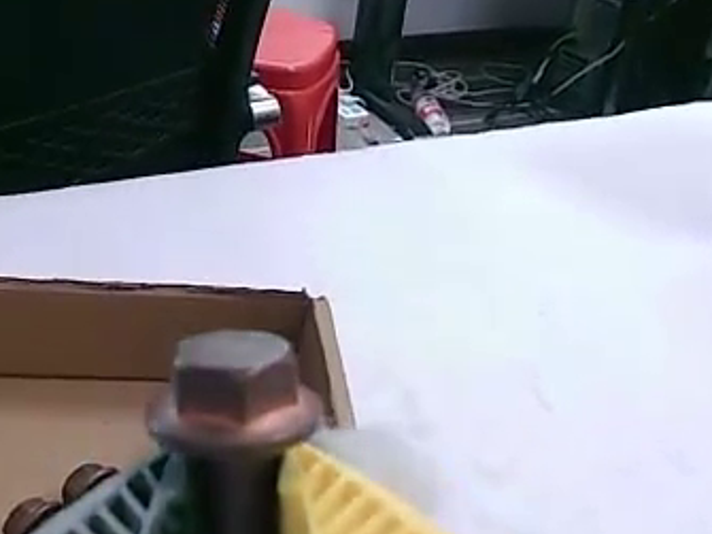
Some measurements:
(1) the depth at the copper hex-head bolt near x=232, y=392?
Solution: 10.4 centimeters
